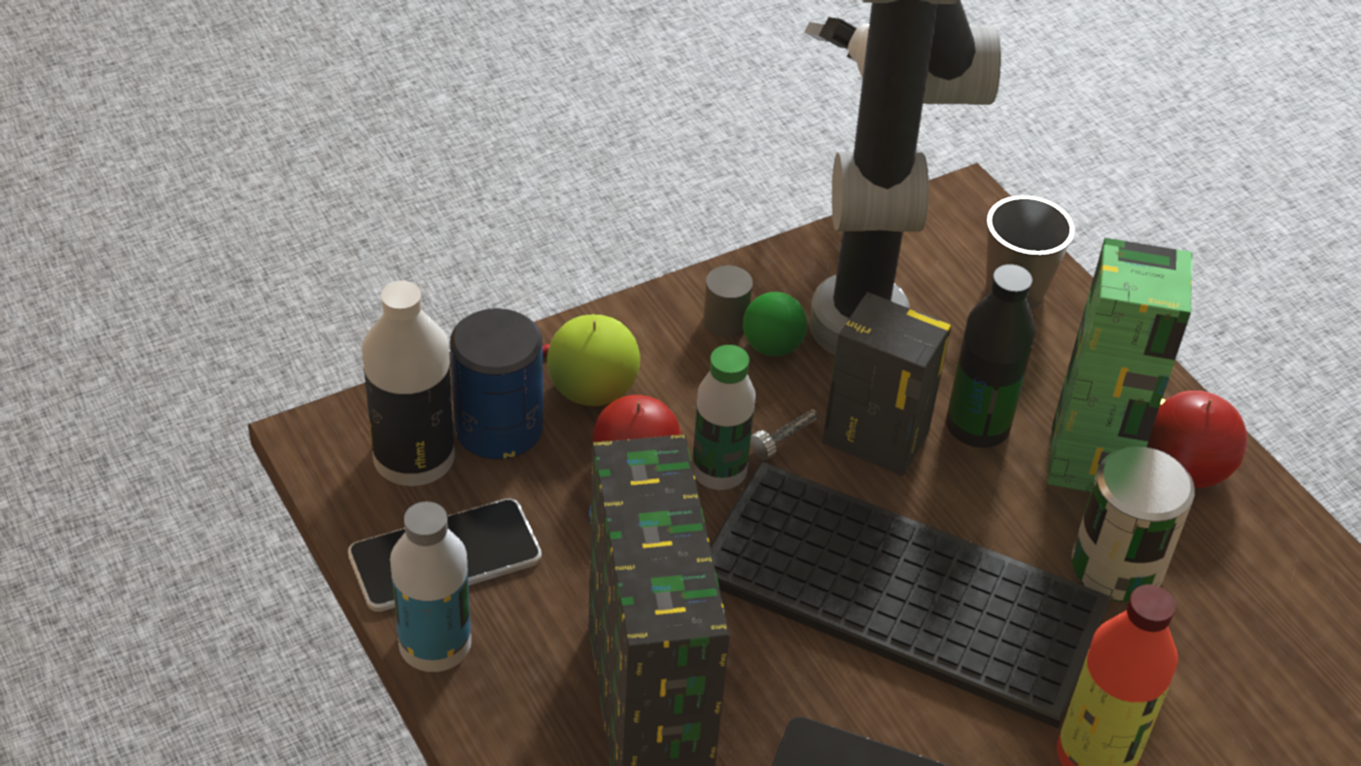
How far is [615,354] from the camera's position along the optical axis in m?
1.603

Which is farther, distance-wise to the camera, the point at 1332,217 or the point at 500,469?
the point at 1332,217

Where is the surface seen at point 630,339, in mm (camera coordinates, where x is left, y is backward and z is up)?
(42, -1620, 36)

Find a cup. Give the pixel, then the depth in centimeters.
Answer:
[1028,241], 176.3 centimeters

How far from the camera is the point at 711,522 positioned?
156.7 cm

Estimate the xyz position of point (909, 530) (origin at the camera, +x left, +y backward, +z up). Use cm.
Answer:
(-18.3, -154.9, -11.8)

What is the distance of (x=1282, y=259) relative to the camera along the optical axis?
271.8 centimetres

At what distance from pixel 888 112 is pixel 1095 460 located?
0.331 meters

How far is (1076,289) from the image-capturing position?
1.777 meters

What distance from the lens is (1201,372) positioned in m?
2.556

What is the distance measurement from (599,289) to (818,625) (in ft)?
3.878

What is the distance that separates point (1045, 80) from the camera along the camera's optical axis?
117.09 inches

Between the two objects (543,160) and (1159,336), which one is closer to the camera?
(1159,336)

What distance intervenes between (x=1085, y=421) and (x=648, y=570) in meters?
0.460

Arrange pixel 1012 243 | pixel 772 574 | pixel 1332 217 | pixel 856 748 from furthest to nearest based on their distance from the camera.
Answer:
1. pixel 1332 217
2. pixel 1012 243
3. pixel 772 574
4. pixel 856 748

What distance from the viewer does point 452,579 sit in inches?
54.55

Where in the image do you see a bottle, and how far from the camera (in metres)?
[431,591], 1.383 metres

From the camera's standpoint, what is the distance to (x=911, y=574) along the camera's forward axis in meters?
1.519

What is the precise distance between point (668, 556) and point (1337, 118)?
2023 millimetres
